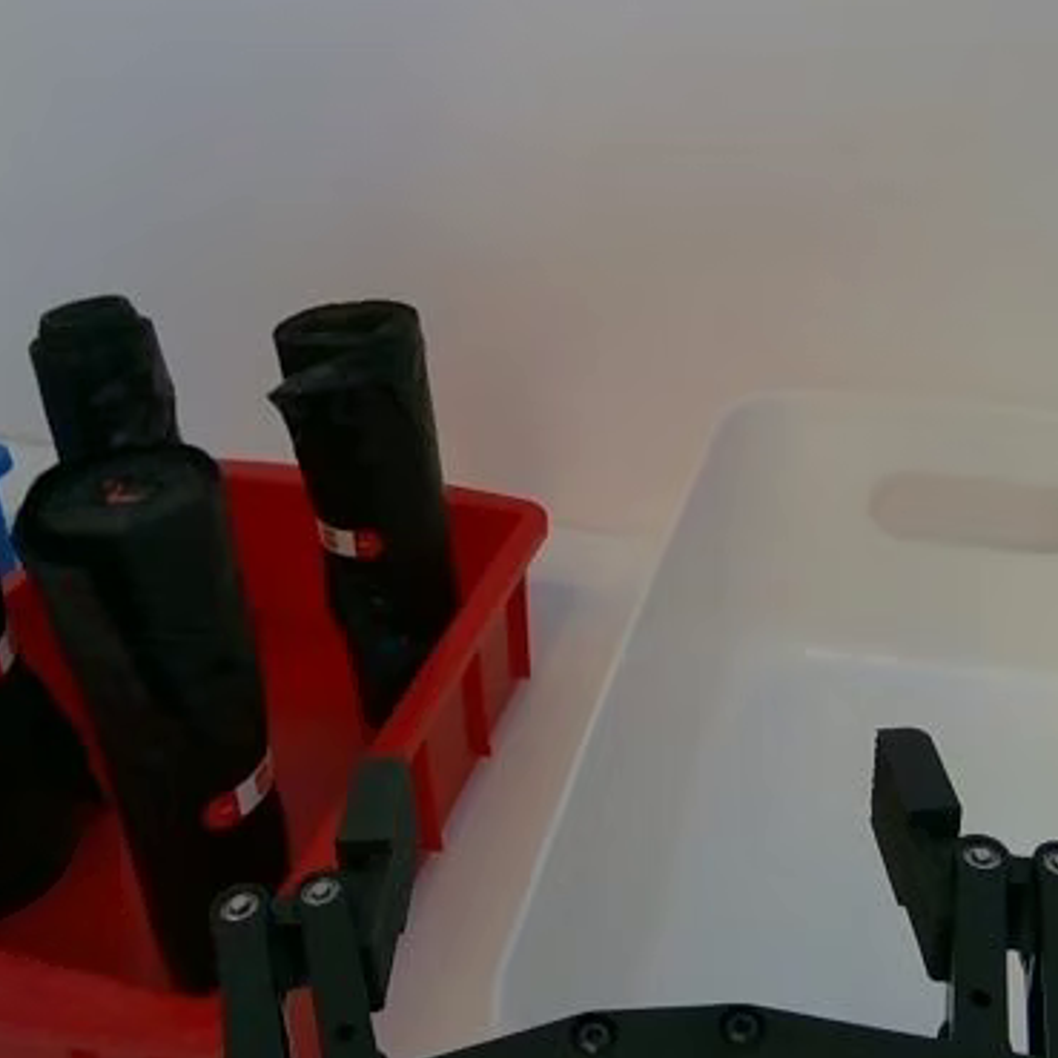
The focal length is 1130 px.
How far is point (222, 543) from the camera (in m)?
0.278
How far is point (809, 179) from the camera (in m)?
0.455
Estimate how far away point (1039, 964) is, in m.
0.128
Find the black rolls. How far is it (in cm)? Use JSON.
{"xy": [167, 686], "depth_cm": 27.4}
